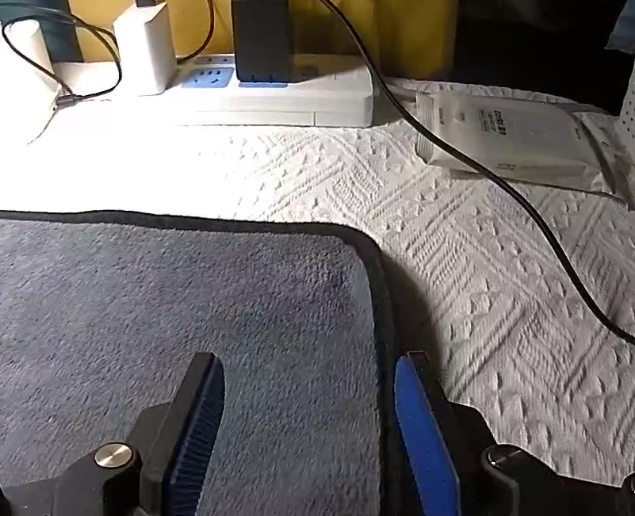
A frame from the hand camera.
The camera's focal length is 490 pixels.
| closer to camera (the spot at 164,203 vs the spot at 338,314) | the spot at 338,314 |
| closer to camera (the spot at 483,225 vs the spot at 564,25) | the spot at 483,225 |
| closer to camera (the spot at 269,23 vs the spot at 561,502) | the spot at 561,502 |
